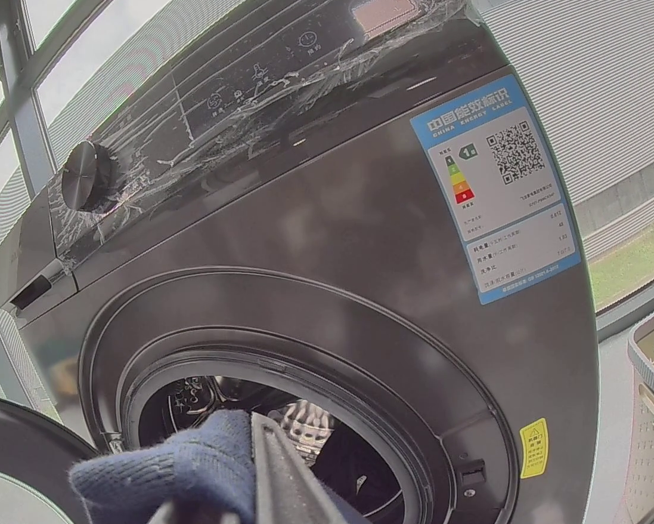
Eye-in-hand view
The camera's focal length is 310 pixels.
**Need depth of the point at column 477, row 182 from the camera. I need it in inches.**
about 6.6 in

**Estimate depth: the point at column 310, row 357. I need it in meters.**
about 0.217 m

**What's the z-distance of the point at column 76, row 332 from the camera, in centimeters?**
about 25.8 cm

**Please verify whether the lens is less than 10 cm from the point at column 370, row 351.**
no

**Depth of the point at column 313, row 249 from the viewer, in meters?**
about 0.191 m

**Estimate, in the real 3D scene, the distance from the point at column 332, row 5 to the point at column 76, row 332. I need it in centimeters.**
about 37.7 cm

